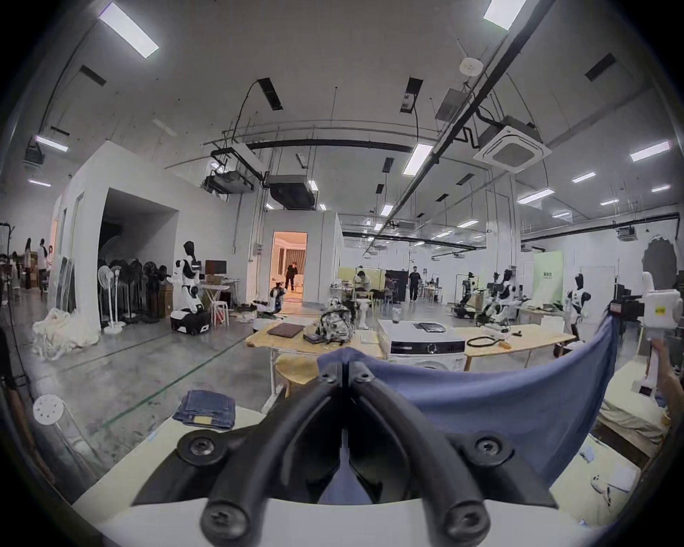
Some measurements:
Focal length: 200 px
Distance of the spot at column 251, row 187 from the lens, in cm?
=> 518.3 cm.
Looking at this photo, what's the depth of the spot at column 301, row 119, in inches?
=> 172.1 in.
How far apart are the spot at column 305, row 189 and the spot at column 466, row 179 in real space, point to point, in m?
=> 6.087 m.
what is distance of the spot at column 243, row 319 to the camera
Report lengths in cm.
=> 411.5 cm.
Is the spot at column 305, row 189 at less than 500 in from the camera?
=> Yes.
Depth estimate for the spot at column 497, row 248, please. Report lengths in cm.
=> 521.1 cm.
